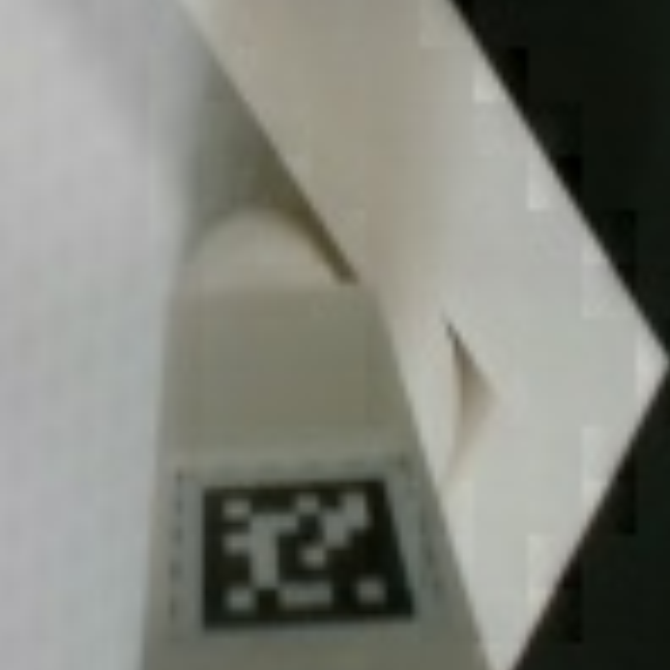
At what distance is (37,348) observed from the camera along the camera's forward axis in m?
0.187

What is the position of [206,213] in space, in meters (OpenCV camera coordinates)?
(-0.023, -0.012, 0.188)

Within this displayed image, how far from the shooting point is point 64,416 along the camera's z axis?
0.189m

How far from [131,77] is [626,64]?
8.7 centimetres

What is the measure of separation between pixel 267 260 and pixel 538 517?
0.162ft

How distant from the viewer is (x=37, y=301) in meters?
0.186

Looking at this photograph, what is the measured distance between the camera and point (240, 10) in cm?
16.0

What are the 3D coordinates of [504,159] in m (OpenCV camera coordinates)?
(0.026, -0.015, 0.167)

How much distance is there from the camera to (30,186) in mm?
184

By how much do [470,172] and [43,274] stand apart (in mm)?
75

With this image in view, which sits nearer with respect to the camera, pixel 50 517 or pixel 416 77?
pixel 416 77

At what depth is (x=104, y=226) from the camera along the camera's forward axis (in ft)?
0.610

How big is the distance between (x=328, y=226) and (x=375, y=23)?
0.060ft

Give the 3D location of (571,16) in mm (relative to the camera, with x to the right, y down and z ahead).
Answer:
(41, -31, 193)

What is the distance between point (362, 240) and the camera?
16.6 centimetres

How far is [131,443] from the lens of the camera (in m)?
0.190

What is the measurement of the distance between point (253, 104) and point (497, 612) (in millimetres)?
61

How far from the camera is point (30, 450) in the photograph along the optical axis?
0.188m

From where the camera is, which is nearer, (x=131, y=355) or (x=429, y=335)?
(x=429, y=335)

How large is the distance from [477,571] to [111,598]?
0.220 ft
